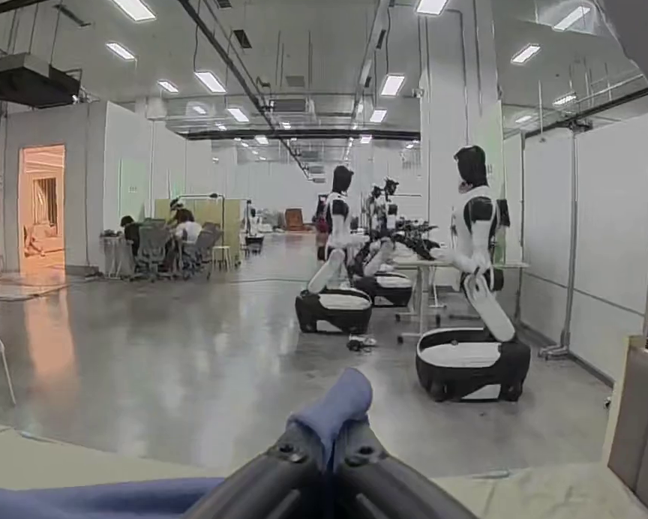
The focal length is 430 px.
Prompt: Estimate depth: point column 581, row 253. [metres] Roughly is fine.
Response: I'd estimate 2.96 metres.

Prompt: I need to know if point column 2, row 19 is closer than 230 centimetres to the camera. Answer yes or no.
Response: No.

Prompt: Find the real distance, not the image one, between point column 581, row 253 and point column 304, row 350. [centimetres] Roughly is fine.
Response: Roughly 242 centimetres in a straight line.

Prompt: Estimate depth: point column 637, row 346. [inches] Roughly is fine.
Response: It's about 36 inches away.

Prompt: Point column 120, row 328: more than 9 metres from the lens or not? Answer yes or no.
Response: No.

